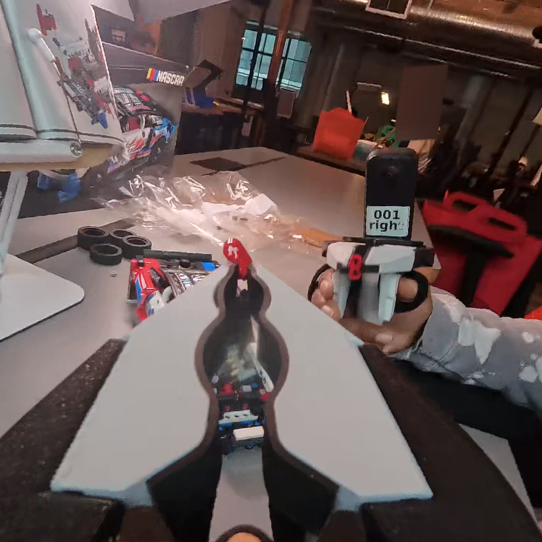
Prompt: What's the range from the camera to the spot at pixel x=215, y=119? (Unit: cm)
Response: 433.7

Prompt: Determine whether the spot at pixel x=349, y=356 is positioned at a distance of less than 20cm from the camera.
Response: Yes.

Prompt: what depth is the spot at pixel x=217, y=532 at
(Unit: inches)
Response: 9.2

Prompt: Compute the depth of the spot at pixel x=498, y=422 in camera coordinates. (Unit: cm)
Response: 40.6

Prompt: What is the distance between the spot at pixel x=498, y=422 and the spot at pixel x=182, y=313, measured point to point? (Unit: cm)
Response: 42.4

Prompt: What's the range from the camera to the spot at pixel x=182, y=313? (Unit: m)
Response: 0.104

